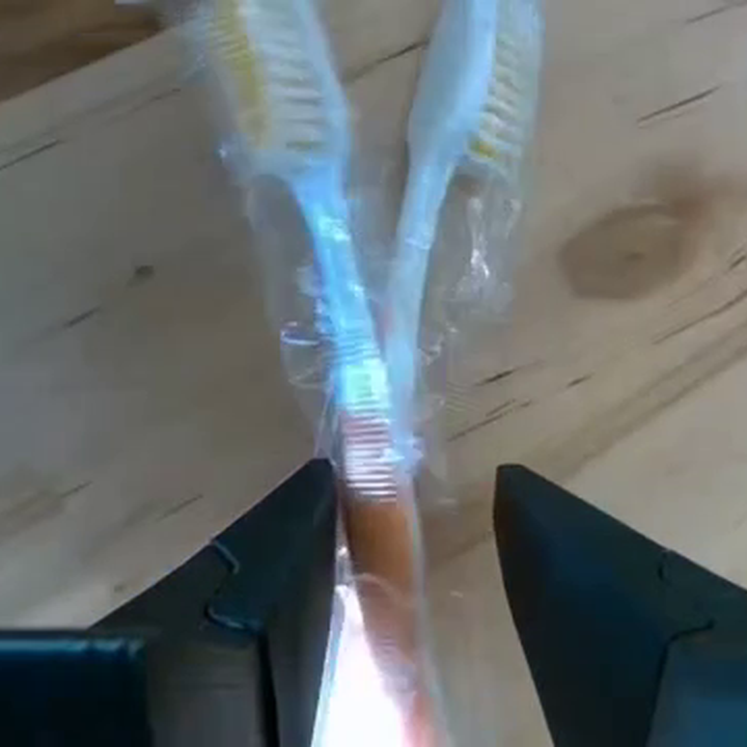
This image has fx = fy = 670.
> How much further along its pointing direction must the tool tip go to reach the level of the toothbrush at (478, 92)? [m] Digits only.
0.023
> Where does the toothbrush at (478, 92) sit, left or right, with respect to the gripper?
right
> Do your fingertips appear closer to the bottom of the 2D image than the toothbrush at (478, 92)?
yes
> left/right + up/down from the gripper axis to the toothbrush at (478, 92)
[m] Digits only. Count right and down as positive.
[0.011, -0.062]
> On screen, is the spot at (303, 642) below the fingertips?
yes
